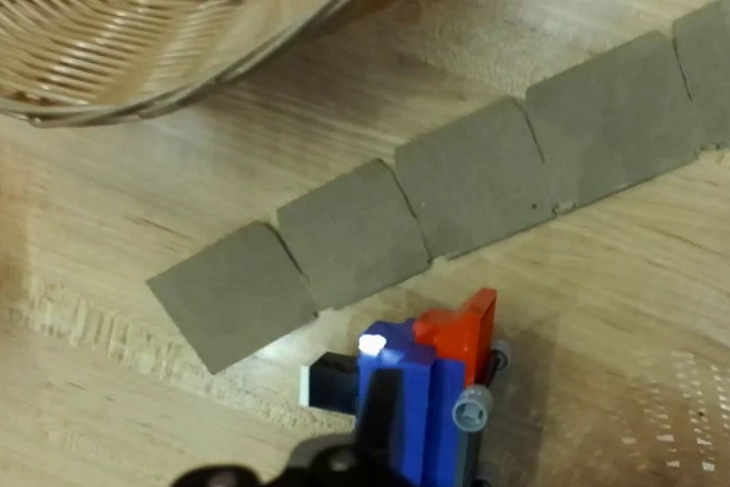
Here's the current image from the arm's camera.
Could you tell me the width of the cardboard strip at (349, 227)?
Approx. 1.9 inches.

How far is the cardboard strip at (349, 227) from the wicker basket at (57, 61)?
Approx. 4.1 inches.

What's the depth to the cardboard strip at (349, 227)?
Approx. 9.7 inches.

